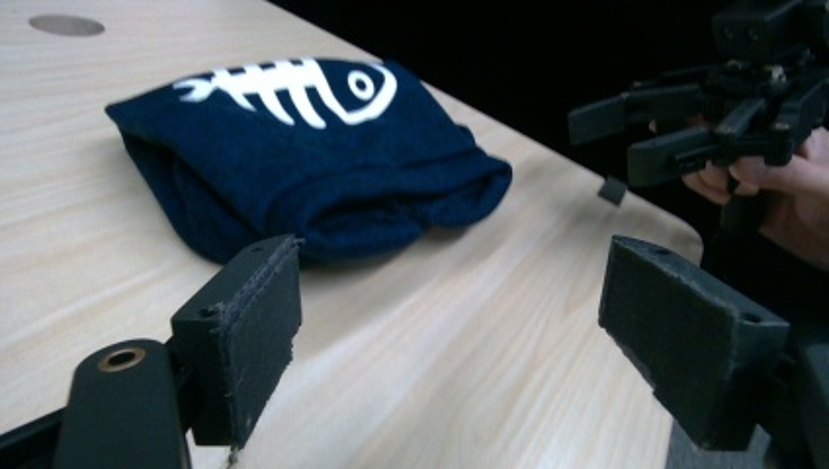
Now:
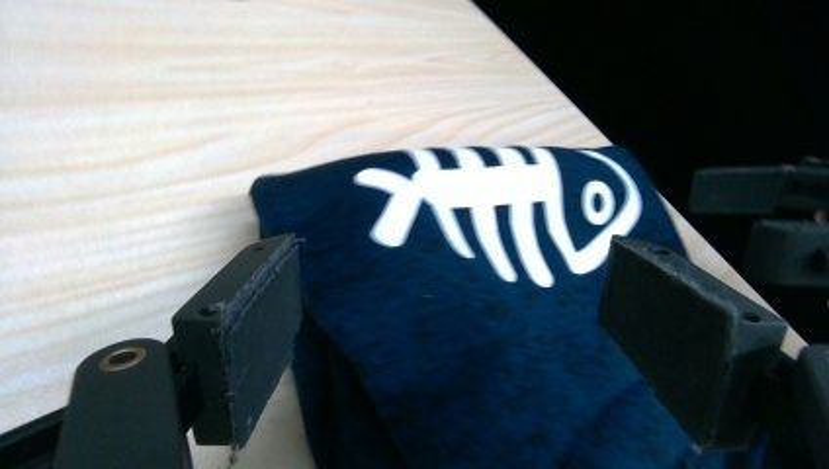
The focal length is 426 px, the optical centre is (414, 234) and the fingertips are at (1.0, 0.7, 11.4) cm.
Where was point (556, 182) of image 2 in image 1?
[320, 73]
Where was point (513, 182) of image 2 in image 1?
[286, 76]
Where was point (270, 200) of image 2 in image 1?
[123, 112]
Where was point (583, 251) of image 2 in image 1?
[353, 112]
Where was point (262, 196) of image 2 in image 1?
[117, 112]
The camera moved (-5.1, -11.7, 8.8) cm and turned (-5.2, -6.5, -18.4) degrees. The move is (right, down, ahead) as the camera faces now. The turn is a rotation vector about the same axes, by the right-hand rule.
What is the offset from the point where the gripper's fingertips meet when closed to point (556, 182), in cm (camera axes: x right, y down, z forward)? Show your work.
Same point in image 1: (320, 73)
Lens distortion: small
Without the rotation = (320, 73) rotated by (5.2, 6.5, 18.4) degrees = (429, 15)
Parallax in y = 15 - 182 = -167 px
Pixels from centre = 15 - 234 = -219 px
Depth = (focal length · move down - pixels from centre · move ahead) / parallax = (426 · (-11.7) - (-219) · 8.8) / (-167) = (-4984.2 - (-1927.2)) / (-167) = -3057 / (-167) = 18.3 cm
Right of the camera = (x - centre x) · depth / focal length = (556 - 414) · 18.3 / 426 = 6.1 cm
Down from the camera = (y - centre y) · depth / focal length = (182 - 234) · 18.3 / 426 = -2.2 cm
Offset = (right, down, depth) - fingertips = (6.1, -2.2, 18.3) - (1.0, 0.7, 11.4) = (5.1, -2.9, 6.9) cm
Is that point where the fingertips would close? no
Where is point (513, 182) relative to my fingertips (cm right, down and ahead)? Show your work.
Same point in image 1: (286, 76)
Lens distortion: small
Without the rotation = (286, 76) rotated by (5.2, 6.5, 18.4) degrees = (395, 9)
Parallax in y = 9 - 182 = -173 px
Pixels from centre = 9 - 234 = -225 px
Depth = (focal length · move down - pixels from centre · move ahead) / parallax = (426 · (-11.7) - (-225) · 8.8) / (-173) = (-4984.2 - (-1980)) / (-173) = -3004.2 / (-173) = 17.4 cm
Right of the camera = (x - centre x) · depth / focal length = (513 - 414) · 17.4 / 426 = 4.0 cm
Down from the camera = (y - centre y) · depth / focal length = (182 - 234) · 17.4 / 426 = -2.1 cm
Offset = (right, down, depth) - fingertips = (4.0, -2.1, 17.4) - (1.0, 0.7, 11.4) = (3.0, -2.8, 6.0) cm
Is that point where the fingertips would close? no
